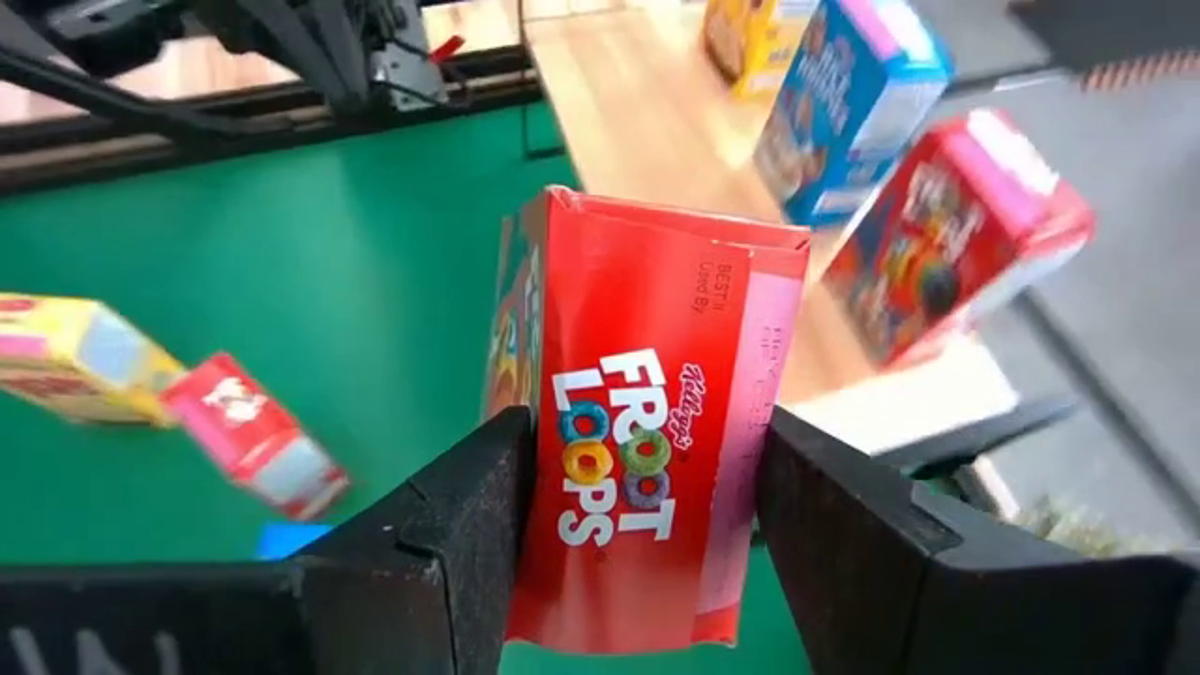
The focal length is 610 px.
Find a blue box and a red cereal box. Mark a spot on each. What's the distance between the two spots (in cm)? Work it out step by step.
Blue box: pixel (869, 74), depth ~ 30.4 cm
Red cereal box: pixel (977, 222), depth ~ 26.3 cm
Gap across the image ~ 8.7 cm
Depth gap = 30.4 - 26.3 = 4.1 cm
Straight-line distance = sqrt(gap across the image**2 + depth gap**2) = sqrt(8.7**2 + 4.1**2) = 9.6 cm
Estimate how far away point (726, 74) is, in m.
0.455
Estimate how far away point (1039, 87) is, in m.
1.938
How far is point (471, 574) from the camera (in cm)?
7.0
